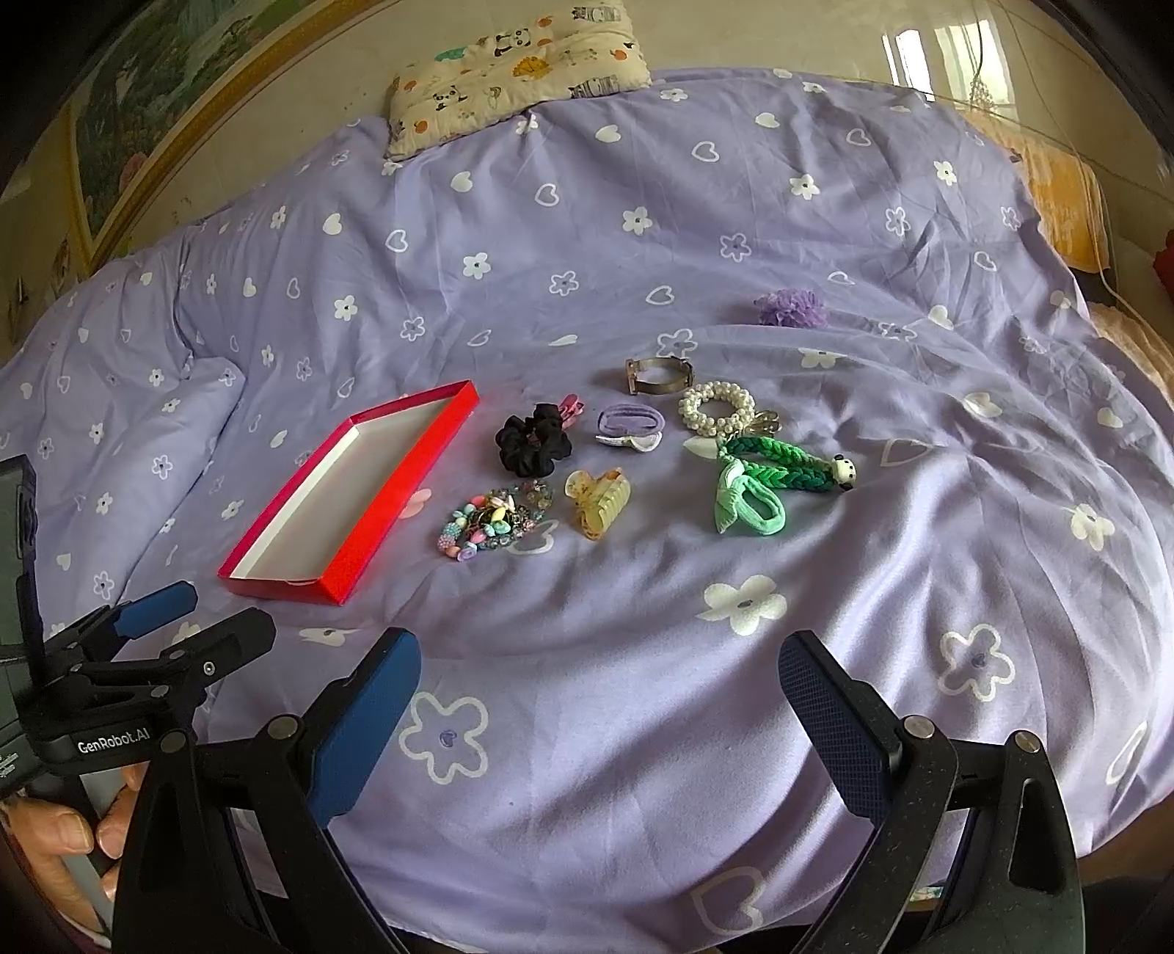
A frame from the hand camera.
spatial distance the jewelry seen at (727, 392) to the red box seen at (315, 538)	393 mm.
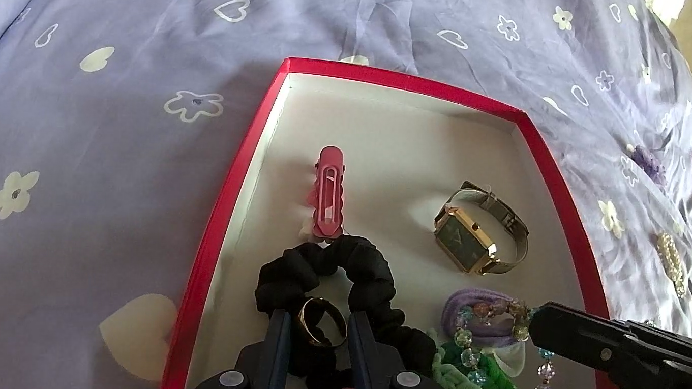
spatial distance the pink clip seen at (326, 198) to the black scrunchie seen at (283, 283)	55 mm.
